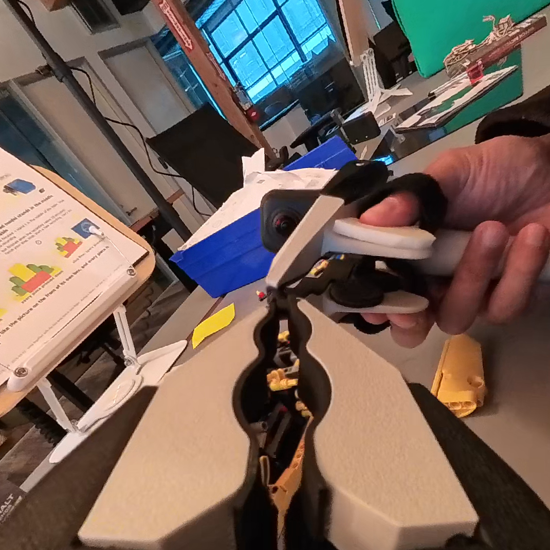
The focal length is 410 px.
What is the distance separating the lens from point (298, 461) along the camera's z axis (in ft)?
0.864

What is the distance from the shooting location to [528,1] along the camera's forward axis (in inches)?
45.56

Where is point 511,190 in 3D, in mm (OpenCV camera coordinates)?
(126, -42, 227)

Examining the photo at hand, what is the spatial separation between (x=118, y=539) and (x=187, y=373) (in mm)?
42

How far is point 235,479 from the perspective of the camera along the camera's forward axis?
2.68 inches

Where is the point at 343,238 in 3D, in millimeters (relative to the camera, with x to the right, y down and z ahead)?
(30, -14, 185)

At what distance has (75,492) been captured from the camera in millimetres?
66

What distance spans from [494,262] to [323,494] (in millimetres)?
179

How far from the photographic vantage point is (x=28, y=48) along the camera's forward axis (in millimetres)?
4555

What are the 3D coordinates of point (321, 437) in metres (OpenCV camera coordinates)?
(0.009, 0.033, 0.077)

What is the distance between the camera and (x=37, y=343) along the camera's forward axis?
0.480 metres

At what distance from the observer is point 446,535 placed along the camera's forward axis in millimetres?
58

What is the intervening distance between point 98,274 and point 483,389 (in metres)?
0.498

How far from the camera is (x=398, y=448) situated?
7.4cm

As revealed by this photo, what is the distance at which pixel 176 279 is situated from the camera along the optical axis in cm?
474.6
